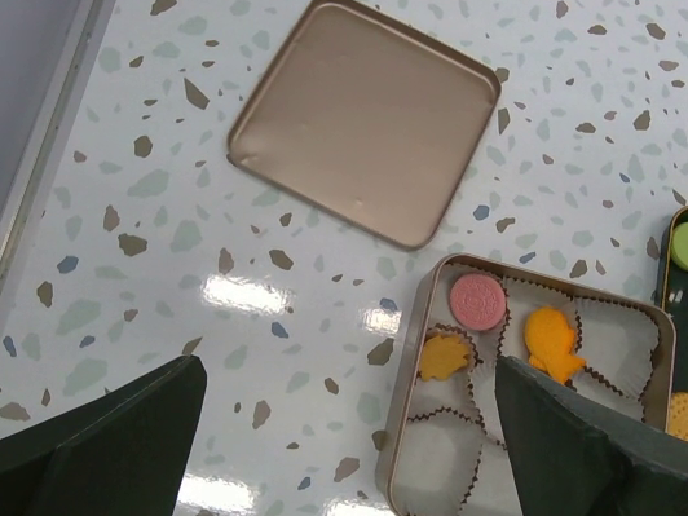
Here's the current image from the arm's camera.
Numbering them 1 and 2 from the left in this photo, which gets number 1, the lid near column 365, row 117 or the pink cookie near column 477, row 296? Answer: the lid
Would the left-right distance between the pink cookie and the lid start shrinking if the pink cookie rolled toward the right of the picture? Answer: no
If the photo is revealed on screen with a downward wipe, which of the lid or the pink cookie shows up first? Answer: the lid
